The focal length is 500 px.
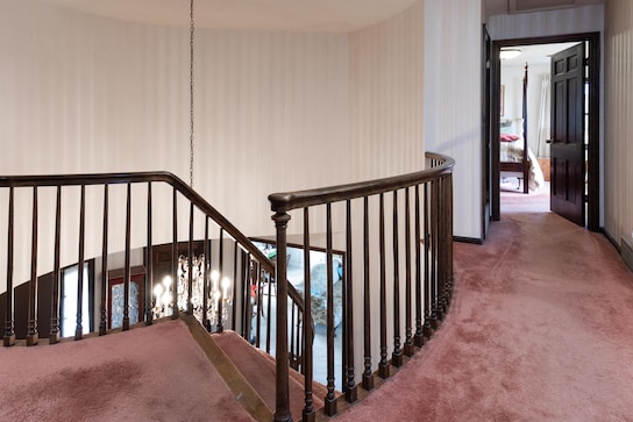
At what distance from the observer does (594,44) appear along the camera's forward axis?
525cm

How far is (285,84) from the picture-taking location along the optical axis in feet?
21.2

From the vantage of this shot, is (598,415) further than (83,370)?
No

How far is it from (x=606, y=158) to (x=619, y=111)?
2.69 ft

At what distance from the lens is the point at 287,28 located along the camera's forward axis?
6.05 meters

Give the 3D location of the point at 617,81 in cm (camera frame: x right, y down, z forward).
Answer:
(270, -116, 461)

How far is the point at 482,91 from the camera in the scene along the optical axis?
188 inches

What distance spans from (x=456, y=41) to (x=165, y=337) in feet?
12.1

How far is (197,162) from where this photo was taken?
6.22m

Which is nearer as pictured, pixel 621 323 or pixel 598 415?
pixel 598 415

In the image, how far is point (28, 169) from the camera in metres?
4.72

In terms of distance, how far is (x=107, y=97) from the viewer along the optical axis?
18.2ft

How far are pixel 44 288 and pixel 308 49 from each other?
4.91 meters

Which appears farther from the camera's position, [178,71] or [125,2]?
[178,71]

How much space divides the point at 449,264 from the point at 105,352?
204cm

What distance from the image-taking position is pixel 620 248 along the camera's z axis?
4298mm

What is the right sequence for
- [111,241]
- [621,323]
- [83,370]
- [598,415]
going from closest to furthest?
[598,415] → [83,370] → [621,323] → [111,241]

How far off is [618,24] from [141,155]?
5015 millimetres

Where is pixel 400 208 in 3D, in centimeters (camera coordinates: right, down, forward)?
(95, -3, 573)

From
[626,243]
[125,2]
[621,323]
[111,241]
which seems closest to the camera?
[621,323]

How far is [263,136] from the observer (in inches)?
255

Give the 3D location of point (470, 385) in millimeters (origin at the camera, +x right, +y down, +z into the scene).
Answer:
(626, 709, 2086)

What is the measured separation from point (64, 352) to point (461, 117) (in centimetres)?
380
